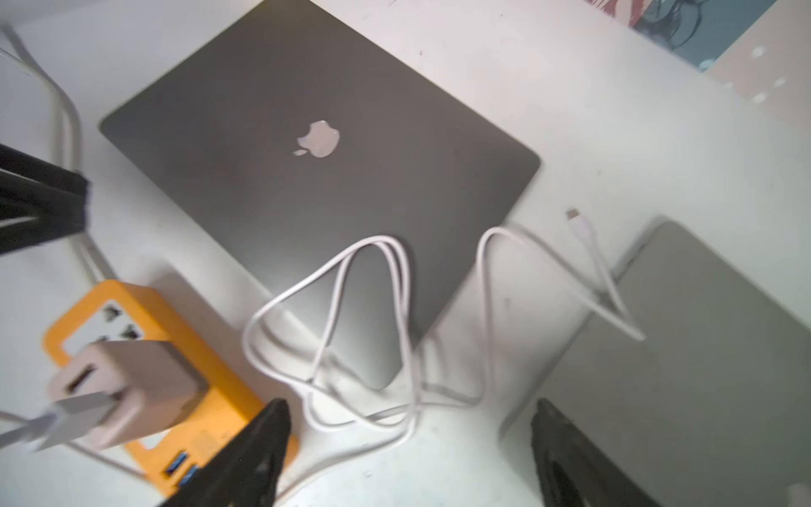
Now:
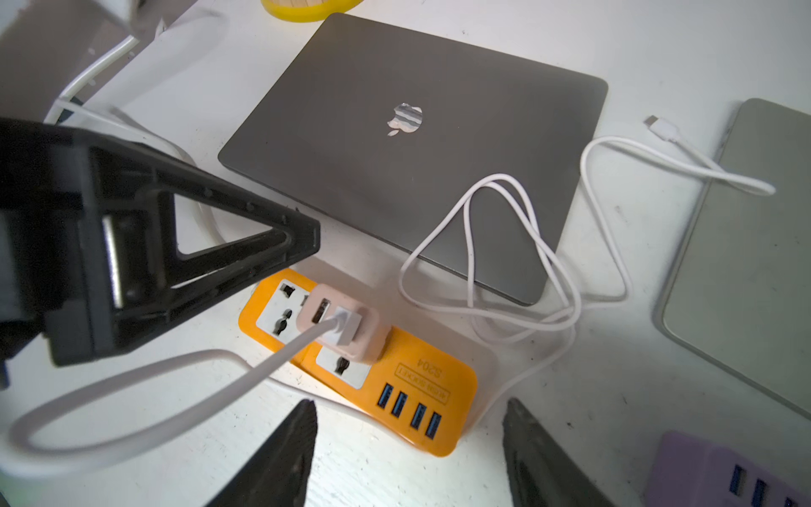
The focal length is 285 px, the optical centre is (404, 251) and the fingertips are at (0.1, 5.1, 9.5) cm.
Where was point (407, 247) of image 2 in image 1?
[271, 291]
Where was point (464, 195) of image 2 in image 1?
[347, 249]
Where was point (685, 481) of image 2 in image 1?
out of view
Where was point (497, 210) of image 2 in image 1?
[376, 275]
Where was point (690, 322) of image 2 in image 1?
[527, 452]
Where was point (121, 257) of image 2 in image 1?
out of view
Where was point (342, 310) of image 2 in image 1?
[104, 387]
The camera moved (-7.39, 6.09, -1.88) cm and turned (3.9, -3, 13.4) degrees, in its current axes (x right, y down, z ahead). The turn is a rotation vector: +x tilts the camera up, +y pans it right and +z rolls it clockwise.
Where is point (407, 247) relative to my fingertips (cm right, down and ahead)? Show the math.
In image 1: (271, 291)
Lens distortion: small
Corrected for the turn = (271, 291) rotated by (-3.9, 3, -13.4) degrees = (302, 338)
Disparity in x = 302 - 407 = -105 px
Pixels from centre = 302 - 404 = -102 px
Depth = (focal length × move right - pixels from centre × move ahead) / disparity = (285 × (-7.39) - (-102) × (-1.88)) / (-105) = (-2106.15 - 191.76) / (-105) = -2297.91 / (-105) = 21.9 cm
Right of the camera = (x - centre x) × depth / focal length = (407 - 404) × 21.9 / 285 = 0.2 cm
Down from the camera = (y - centre y) × depth / focal length = (247 - 251) × 21.9 / 285 = -0.3 cm
From the fingertips = (right, down, depth) - fingertips = (0.2, -0.3, 21.9) - (0.1, 5.1, 9.5) = (0.1, -5.4, 12.4) cm
Between the fingers? no
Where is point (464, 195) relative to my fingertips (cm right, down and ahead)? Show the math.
In image 1: (347, 249)
Lens distortion: small
Corrected for the turn = (347, 249) rotated by (-3.9, 3, -13.4) degrees = (365, 280)
Disparity in x = 365 - 464 = -99 px
Pixels from centre = 365 - 404 = -39 px
Depth = (focal length × move right - pixels from centre × move ahead) / disparity = (285 × (-7.39) - (-39) × (-1.88)) / (-99) = (-2106.15 - 73.32) / (-99) = -2179.47 / (-99) = 22.0 cm
Right of the camera ≈ 4.6 cm
Down from the camera ≈ -4.0 cm
From the fingertips = (right, down, depth) - fingertips = (4.6, -4.0, 22.0) - (0.1, 5.1, 9.5) = (4.5, -9.1, 12.5) cm
Between the fingers? no
